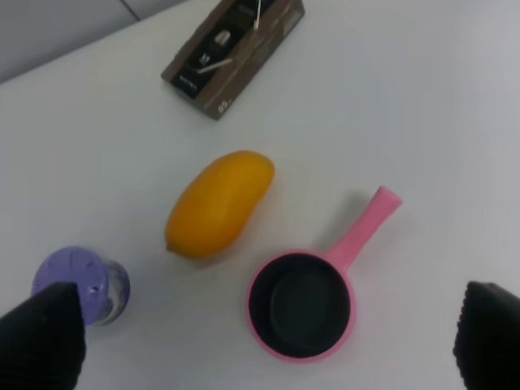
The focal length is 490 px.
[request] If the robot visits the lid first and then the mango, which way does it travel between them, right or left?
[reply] right
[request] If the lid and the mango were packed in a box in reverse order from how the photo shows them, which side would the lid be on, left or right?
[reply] right
